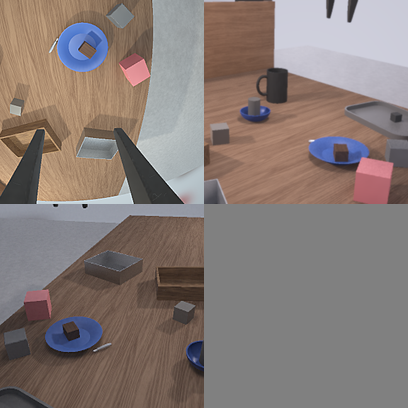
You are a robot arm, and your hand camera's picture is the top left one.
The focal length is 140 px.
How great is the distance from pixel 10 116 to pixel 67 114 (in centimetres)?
23.3

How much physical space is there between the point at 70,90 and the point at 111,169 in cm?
61.4

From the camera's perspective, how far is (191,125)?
7.499 ft

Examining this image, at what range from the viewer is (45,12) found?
297 mm

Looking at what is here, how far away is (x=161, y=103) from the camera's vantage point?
1.764 metres

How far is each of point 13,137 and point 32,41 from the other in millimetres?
435

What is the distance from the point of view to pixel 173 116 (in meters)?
1.990

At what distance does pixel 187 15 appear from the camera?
116.3cm

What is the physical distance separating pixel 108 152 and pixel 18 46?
59.7cm

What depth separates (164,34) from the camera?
125.0cm

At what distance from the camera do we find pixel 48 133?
0.481 meters

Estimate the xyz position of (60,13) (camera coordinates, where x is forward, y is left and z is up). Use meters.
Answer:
(0.309, 0.104, 0.238)

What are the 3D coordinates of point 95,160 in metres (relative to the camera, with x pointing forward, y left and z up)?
(0.710, 0.024, -0.317)

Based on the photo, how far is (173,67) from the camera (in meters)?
1.497

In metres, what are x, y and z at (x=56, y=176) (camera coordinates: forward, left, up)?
(0.769, 0.264, -0.484)

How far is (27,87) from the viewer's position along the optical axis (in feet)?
1.341
